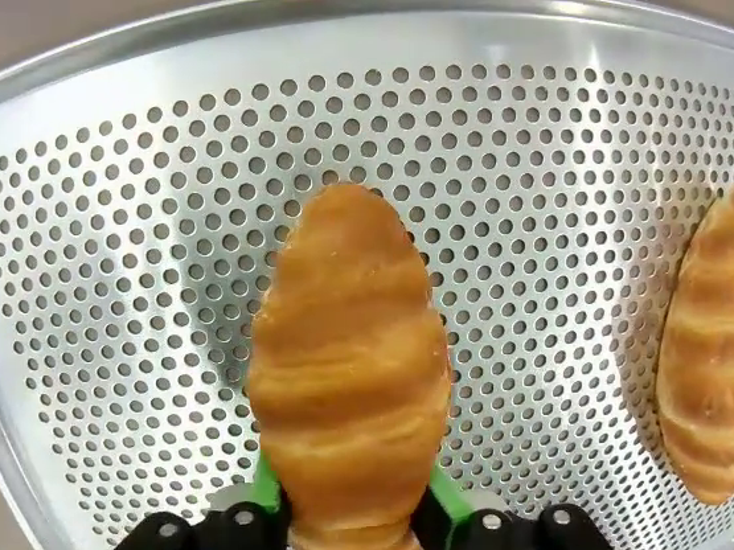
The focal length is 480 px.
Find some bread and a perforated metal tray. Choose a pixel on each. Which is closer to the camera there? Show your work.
Bread: pixel (349, 388), depth ≈ 10.7 cm
Perforated metal tray: pixel (117, 187), depth ≈ 12.9 cm
Compare the depths: 10.7 < 12.9
Closer to the camera: bread
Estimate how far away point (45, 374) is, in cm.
14.6
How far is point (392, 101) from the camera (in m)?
0.130
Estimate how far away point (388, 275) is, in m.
0.109
